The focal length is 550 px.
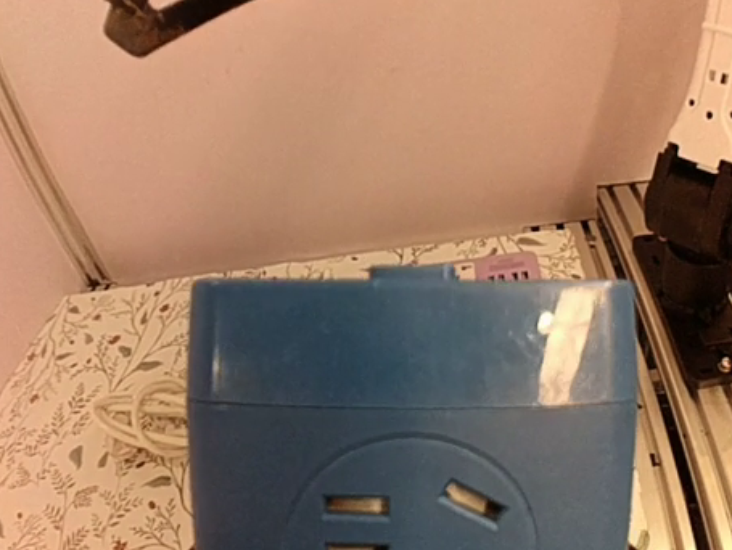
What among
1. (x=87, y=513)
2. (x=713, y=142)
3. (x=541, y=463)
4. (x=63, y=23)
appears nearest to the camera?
(x=541, y=463)

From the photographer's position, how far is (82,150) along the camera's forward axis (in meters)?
0.671

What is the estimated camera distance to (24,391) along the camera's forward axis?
58.5 centimetres

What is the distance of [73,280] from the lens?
76.4cm

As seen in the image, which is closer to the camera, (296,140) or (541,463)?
(541,463)

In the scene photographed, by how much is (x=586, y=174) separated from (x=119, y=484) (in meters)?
0.604

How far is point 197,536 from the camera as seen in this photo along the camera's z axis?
0.213ft

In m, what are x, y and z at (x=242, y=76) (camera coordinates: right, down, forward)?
(-0.144, -0.225, 0.589)

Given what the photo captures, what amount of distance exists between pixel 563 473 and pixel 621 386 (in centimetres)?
1.3

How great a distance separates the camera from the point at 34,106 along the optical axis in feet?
2.085

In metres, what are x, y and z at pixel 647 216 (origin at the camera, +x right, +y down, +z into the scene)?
(0.219, -0.046, 0.388)

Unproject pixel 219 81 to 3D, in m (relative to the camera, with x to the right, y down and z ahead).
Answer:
(-0.172, -0.222, 0.595)

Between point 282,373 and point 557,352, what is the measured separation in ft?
0.107

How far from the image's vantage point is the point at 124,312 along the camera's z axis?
662 mm

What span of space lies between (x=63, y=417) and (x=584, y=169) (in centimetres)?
66.4

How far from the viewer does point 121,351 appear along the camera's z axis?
0.599 m

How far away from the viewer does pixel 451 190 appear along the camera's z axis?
25.53 inches

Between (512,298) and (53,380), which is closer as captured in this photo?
(512,298)

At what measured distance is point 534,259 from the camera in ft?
1.649

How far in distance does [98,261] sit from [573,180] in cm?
69.2

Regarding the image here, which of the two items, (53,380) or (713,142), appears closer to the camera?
(713,142)

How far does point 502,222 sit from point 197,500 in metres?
0.639

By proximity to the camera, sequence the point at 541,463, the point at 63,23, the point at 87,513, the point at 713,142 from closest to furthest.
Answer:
the point at 541,463
the point at 713,142
the point at 87,513
the point at 63,23
